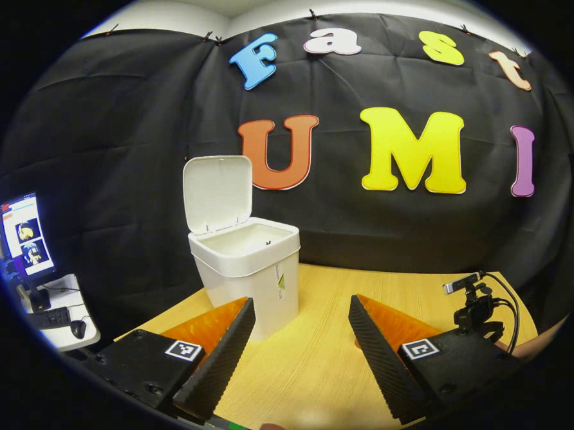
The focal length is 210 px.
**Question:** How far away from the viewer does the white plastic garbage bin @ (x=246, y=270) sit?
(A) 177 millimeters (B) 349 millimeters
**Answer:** (B)

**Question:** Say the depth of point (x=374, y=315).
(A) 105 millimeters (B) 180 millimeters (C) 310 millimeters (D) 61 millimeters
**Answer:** (A)

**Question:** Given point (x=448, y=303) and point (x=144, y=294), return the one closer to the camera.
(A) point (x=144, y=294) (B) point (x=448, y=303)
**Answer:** (B)

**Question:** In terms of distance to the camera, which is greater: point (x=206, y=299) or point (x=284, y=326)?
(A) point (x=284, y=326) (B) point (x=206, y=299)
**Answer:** (B)

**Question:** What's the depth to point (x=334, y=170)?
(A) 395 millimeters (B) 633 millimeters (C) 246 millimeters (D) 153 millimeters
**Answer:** (B)

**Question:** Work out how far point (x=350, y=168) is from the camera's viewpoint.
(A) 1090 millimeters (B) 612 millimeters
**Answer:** (B)

